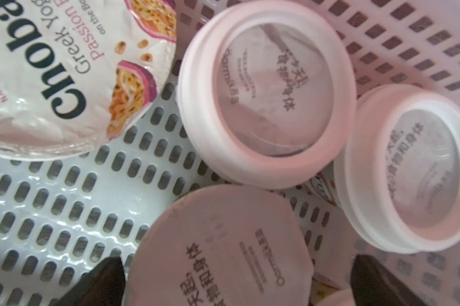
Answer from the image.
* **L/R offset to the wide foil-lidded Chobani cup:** 0.078 m left
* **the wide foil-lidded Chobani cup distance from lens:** 0.099 m
